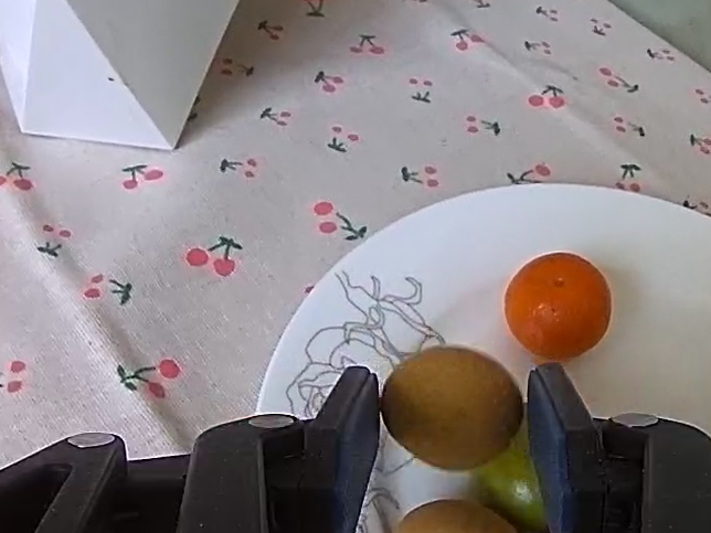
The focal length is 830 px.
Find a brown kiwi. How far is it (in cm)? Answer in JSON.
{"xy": [454, 403], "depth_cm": 14.1}
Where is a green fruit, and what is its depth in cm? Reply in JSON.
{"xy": [509, 493], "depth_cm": 18.1}
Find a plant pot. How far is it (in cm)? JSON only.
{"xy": [104, 44], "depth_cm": 21.8}
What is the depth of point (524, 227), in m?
0.26
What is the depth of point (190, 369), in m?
0.21
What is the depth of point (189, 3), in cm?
23.4
